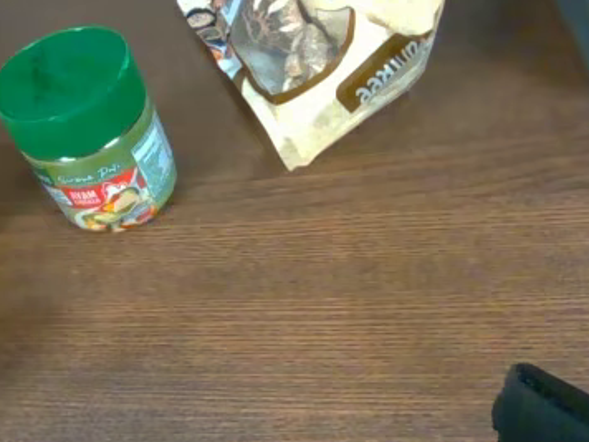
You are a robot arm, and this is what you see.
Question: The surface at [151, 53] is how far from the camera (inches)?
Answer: 14.5 in

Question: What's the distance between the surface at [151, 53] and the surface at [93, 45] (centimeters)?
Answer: 14.0 cm

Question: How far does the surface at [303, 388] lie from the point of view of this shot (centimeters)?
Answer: 22.1 cm

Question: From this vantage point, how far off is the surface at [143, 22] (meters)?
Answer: 0.394 m

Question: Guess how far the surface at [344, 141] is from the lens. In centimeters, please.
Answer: 29.9 cm

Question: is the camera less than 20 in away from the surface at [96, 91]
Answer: yes

